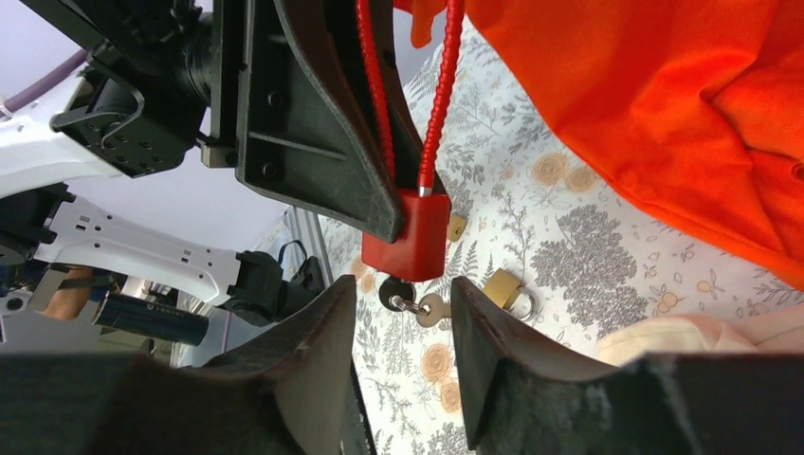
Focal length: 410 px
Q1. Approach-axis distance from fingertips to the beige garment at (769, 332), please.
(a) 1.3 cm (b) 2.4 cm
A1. (b)

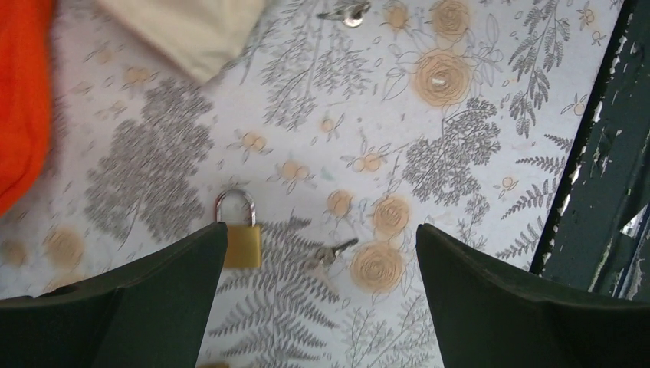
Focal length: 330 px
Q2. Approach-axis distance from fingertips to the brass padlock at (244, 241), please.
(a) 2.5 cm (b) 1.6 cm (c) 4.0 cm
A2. (c)

